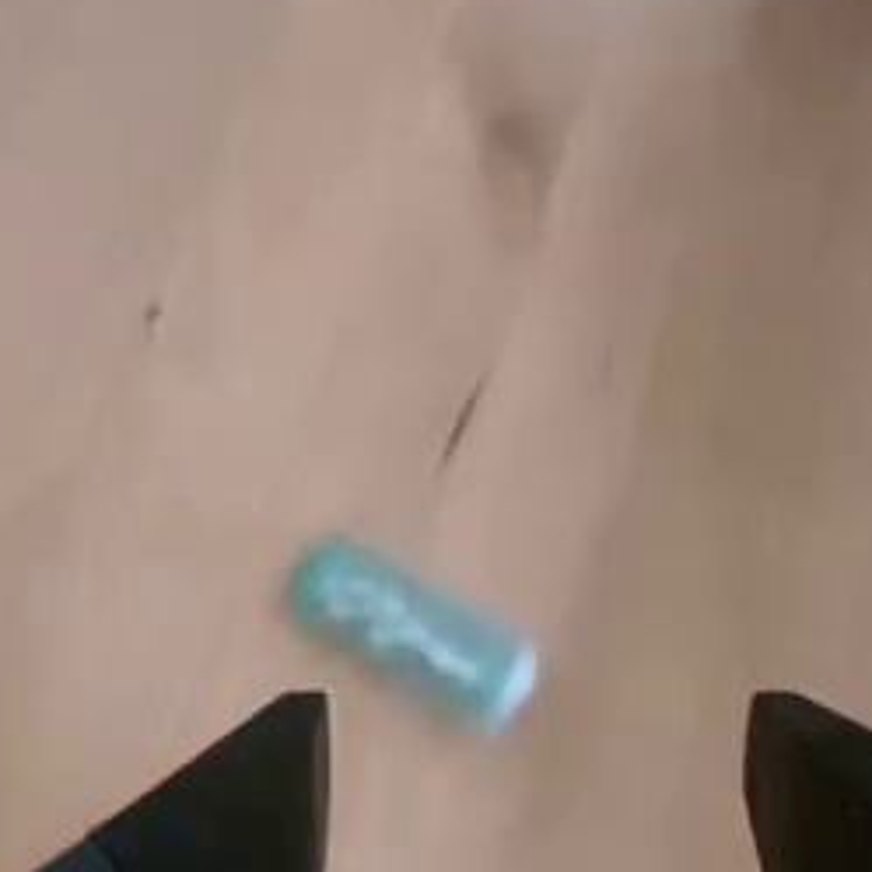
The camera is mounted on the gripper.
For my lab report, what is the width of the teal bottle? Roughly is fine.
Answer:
3 centimetres.
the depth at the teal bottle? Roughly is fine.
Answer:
29 centimetres.
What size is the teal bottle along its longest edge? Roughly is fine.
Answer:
7 centimetres.
